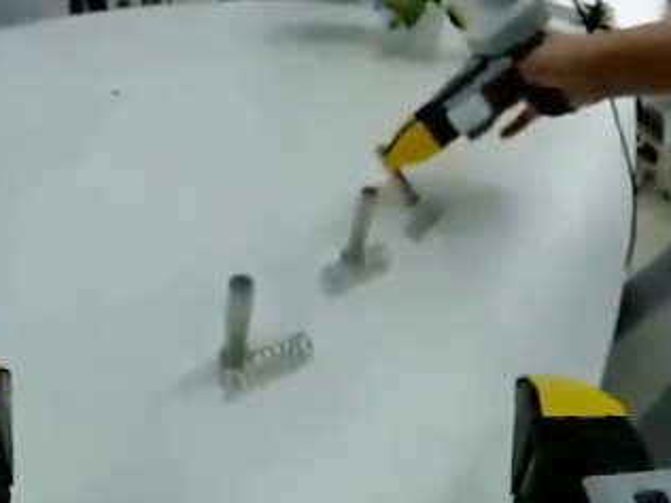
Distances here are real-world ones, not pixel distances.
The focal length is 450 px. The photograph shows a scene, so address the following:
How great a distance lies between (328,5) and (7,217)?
1.388 m

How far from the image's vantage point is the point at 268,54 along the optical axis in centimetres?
73.4

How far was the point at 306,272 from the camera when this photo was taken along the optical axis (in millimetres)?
305

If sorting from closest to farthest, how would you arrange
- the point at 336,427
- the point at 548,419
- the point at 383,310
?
the point at 548,419
the point at 336,427
the point at 383,310

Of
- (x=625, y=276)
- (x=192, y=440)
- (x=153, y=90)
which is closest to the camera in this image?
(x=192, y=440)

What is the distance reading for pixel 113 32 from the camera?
755 millimetres

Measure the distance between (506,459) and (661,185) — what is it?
338.2cm

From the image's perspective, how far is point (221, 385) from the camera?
0.222 m

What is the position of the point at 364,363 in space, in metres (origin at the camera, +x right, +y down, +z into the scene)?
(0.017, 0.064, 0.251)

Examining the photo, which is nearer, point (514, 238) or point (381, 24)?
point (514, 238)

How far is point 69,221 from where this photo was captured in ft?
0.959

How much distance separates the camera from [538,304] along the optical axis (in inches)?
12.38

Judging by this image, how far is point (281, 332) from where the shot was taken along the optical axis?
260 mm

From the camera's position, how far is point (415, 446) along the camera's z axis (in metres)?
0.213

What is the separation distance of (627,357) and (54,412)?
41.4 cm

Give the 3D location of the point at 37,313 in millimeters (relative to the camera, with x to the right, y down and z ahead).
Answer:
(-173, 44, 223)

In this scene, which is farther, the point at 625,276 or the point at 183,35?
the point at 183,35

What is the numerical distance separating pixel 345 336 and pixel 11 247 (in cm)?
23.5

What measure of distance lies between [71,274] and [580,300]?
373mm

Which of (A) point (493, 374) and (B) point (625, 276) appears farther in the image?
(B) point (625, 276)

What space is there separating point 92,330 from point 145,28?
817 millimetres

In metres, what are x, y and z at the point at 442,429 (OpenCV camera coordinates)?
(0.059, 0.096, 0.224)

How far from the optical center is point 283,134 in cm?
47.1
